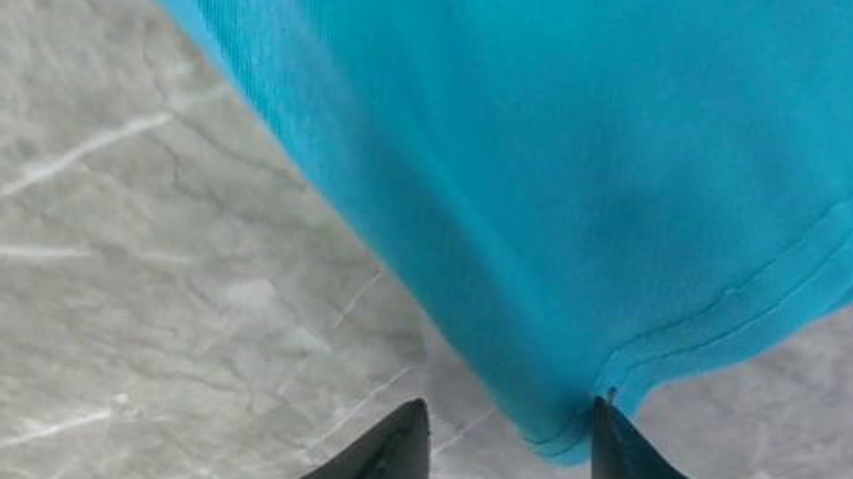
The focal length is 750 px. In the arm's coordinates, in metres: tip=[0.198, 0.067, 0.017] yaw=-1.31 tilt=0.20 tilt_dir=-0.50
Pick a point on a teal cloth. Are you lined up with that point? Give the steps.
Teal cloth: at (642, 122)
Where the gripper would land: (503, 398)
Offset right in the picture ~ 0.025 m
Offset up in the picture ~ 0.058 m
Picture right, in the arm's axes = (cos(yaw), sin(yaw)) = (cos(-1.31), sin(-1.31)) = (0.258, -0.966)
Picture up, in the arm's axes = (-sin(yaw), cos(yaw)) = (0.966, 0.258)
Move = offset right * picture right + offset up * picture up = 0.025 * (0.258, -0.966) + 0.058 * (0.966, 0.258) = (0.062, -0.009) m
Target = tip + move = (0.198, 0.067) + (0.062, -0.009) = (0.260, 0.058) m
Length of the move = sqrt(0.062**2 + (-0.009)**2) = 0.063 m
Lined up (within 0.02 m)? 0.063 >= 0.02, so no
